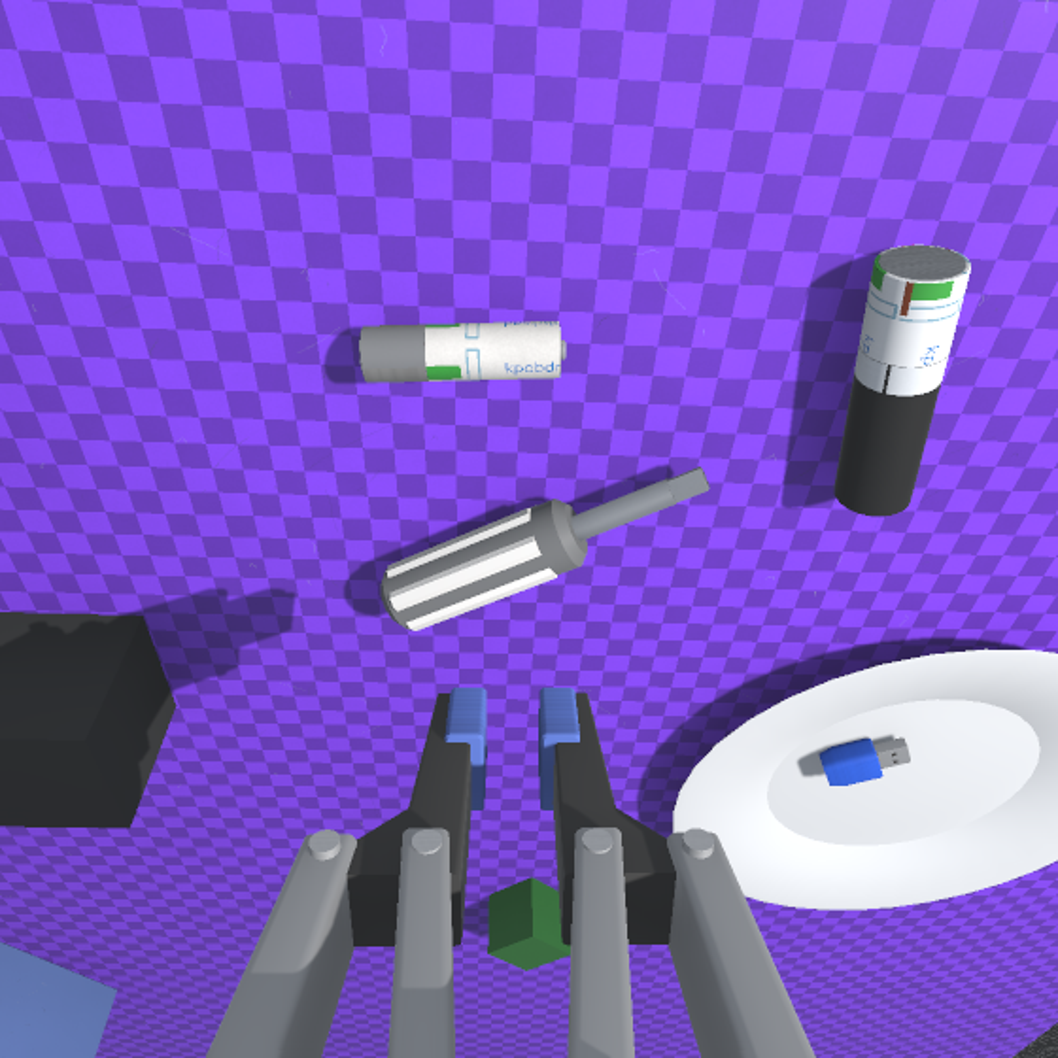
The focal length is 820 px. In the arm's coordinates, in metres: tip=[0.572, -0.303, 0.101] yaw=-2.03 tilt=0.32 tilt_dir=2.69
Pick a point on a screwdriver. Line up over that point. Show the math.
Screwdriver: pixel (514, 554)
Going straight down, the gripper lands at: (512, 445)
Gap right in the picture ≈ 0.000 m
Gap up in the picture ≈ -0.023 m
Picture right, in the arm's axes = (cos(yaw), sin(yaw)) = (cos(-2.03), sin(-2.03)) = (-0.443, -0.896)
Picture up, in the arm's axes = (-sin(yaw), cos(yaw)) = (0.896, -0.443)
Move = gap right × picture right + gap up × picture up = 0.000 × (-0.443, -0.896) + (-0.023) × (0.896, -0.443) = (-0.021, 0.010) m
Target = tip + move = (0.572, -0.303) + (-0.021, 0.010) = (0.551, -0.293) m
Distance to move = √((-0.021)² + 0.010²) = 0.023 m
Lined up before the move (within 0.02 m)? 0.023 ≥ 0.02, so no
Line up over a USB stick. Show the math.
USB stick: pixel (862, 760)
Going straight down, the gripper lands at: (512, 445)
Gap right in the picture ≈ 0.138 m
Gap up in the picture ≈ -0.141 m
Picture right, in the arm's axes = (cos(yaw), sin(yaw)) = (cos(-2.03), sin(-2.03)) = (-0.443, -0.896)
Picture up, in the arm's axes = (-sin(yaw), cos(yaw)) = (0.896, -0.443)
Move = gap right × picture right + gap up × picture up = 0.138 × (-0.443, -0.896) + (-0.141) × (0.896, -0.443) = (-0.187, -0.061) m
Target = tip + move = (0.572, -0.303) + (-0.187, -0.061) = (0.385, -0.364) m
Distance to move = √((-0.187)² + (-0.061)²) = 0.197 m
Lined up before the move (within 0.02 m)? 0.197 ≥ 0.02, so no
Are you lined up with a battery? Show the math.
Battery: pixel (461, 352)
Going straight down, the gripper lands at: (512, 445)
Gap right in the picture ≈ -0.013 m
Gap up in the picture ≈ 0.037 m
Picture right, in the arm's axes = (cos(yaw), sin(yaw)) = (cos(-2.03), sin(-2.03)) = (-0.443, -0.896)
Picture up, in the arm's axes = (-sin(yaw), cos(yaw)) = (0.896, -0.443)
Move = gap right × picture right + gap up × picture up = -0.013 × (-0.443, -0.896) + 0.037 × (0.896, -0.443) = (0.039, -0.005) m
Target = tip + move = (0.572, -0.303) + (0.039, -0.005) = (0.611, -0.308) m
Distance to move = √(0.039² + (-0.005)²) = 0.039 m
Lined up (within 0.02 m)? 0.039 ≥ 0.02, so no
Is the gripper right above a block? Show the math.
Block: pixel (78, 718)
Going straight down, the gripper lands at: (512, 445)
Gap right in the picture ≈ -0.132 m
Gap up in the picture ≈ -0.072 m
Picture right, in the arm's axes = (cos(yaw), sin(yaw)) = (cos(-2.03), sin(-2.03)) = (-0.443, -0.896)
Picture up, in the arm's axes = (-sin(yaw), cos(yaw)) = (0.896, -0.443)
Move = gap right × picture right + gap up × picture up = -0.132 × (-0.443, -0.896) + (-0.072) × (0.896, -0.443) = (-0.006, 0.150) m
Target = tip + move = (0.572, -0.303) + (-0.006, 0.150) = (0.566, -0.153) m
Distance to move = √((-0.006)² + 0.150²) = 0.150 m
Lined up (within 0.02 m)? 0.150 ≥ 0.02, so no
